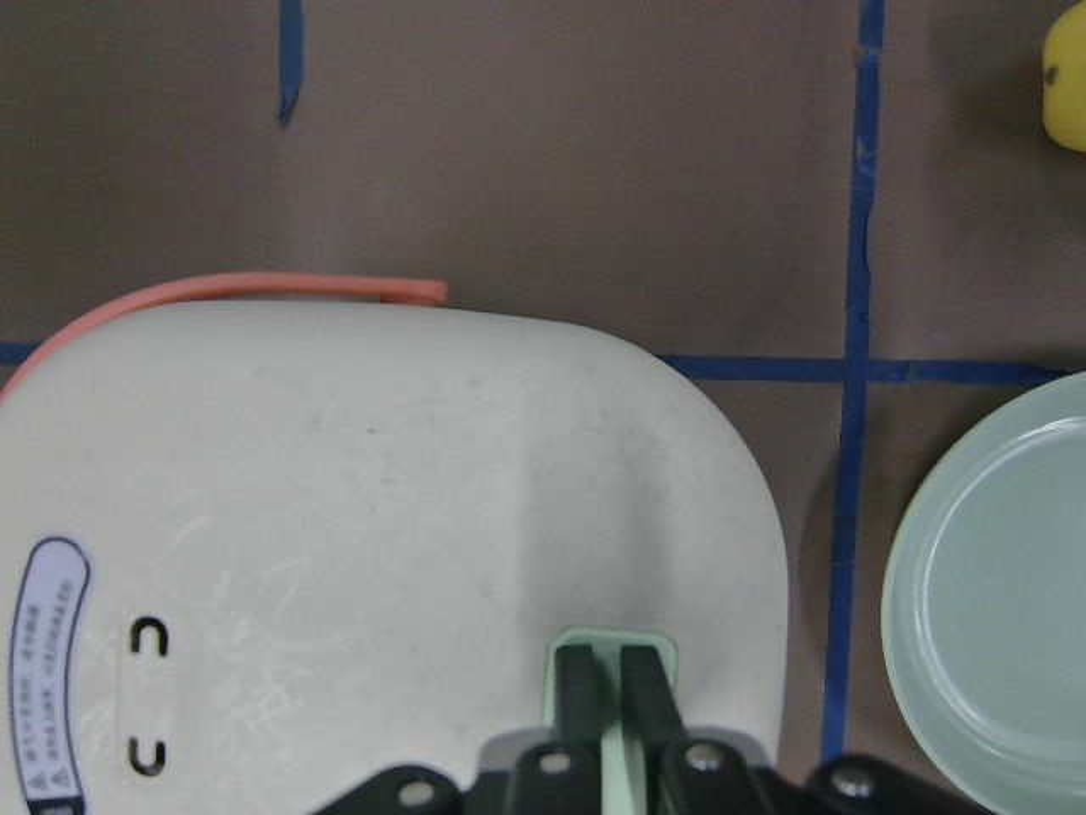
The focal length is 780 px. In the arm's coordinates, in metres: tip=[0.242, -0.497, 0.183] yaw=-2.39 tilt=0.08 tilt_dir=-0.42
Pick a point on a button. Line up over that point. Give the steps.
Button: pixel (611, 646)
Spot straight below the gripper: (589, 530)
Error right in the picture ~ 0.001 m
Error up in the picture ~ 0.010 m, ignoring height (the point only appears below the landing spot because of the viewpoint)
Picture right, in the arm's axes = (cos(yaw), sin(yaw)) = (cos(-2.39), sin(-2.39)) = (-0.731, -0.683)
Picture up, in the arm's axes = (-sin(yaw), cos(yaw)) = (0.683, -0.731)
Move = error right * picture right + error up * picture up = 0.001 * (-0.731, -0.683) + 0.010 * (0.683, -0.731) = (0.006, -0.008) m
Target = tip + move = (0.242, -0.497) + (0.006, -0.008) = (0.248, -0.505) m
Distance to move = sqrt(0.006**2 + (-0.008)**2) = 0.010 m
Already lined up (within 0.02 m)? 0.010 < 0.02, so yes
